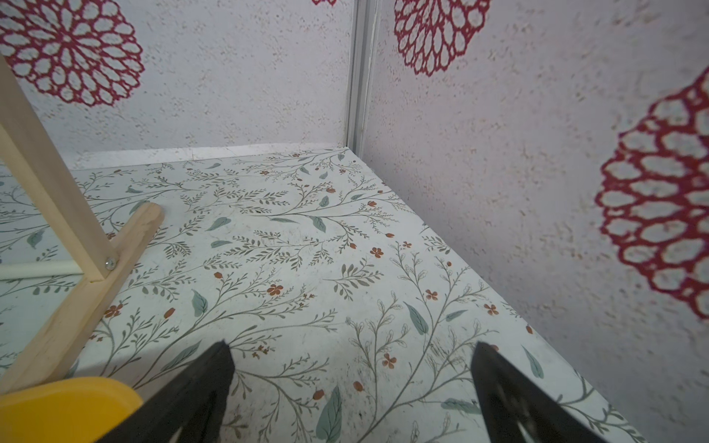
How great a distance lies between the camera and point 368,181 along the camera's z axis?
1.512 feet

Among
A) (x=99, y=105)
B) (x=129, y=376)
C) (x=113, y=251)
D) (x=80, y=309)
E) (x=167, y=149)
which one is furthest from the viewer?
(x=167, y=149)

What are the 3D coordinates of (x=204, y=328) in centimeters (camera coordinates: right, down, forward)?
(-13.2, 9.3, 22.3)

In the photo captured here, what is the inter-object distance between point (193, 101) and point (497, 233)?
1.838 feet

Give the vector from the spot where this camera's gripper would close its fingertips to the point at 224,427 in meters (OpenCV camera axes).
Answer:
(-0.088, 0.085, 0.075)

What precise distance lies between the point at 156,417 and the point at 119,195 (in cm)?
42.2

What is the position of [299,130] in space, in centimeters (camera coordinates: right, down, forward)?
(-12.2, -18.9, 57.8)

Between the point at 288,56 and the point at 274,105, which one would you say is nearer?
the point at 288,56

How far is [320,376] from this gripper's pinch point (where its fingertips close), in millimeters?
132

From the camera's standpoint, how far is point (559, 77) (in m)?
0.24

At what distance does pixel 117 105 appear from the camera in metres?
0.43

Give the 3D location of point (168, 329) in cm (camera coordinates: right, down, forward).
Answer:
(-16.2, 9.2, 21.8)

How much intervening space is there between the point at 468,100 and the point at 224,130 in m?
0.47

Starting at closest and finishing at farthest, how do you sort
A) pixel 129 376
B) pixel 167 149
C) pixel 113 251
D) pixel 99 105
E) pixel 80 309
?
pixel 129 376 < pixel 80 309 < pixel 113 251 < pixel 99 105 < pixel 167 149

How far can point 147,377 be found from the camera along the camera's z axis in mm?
188

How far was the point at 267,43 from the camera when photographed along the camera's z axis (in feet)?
1.54

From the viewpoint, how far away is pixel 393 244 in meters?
0.33

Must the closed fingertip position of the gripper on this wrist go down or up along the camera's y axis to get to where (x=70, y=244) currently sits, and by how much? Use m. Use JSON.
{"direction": "up", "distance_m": 0.028}

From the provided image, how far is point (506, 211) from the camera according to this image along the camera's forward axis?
30.1 cm

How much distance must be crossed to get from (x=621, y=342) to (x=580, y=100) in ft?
0.68

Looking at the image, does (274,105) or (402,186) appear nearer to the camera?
(402,186)

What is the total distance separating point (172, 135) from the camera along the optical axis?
0.48 metres

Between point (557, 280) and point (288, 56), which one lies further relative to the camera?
point (288, 56)

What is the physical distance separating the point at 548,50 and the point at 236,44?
1.556 ft

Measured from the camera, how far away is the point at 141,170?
0.42 m

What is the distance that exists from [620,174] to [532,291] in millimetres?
138

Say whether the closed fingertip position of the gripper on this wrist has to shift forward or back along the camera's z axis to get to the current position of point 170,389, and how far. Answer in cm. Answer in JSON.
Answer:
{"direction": "back", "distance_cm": 2.6}
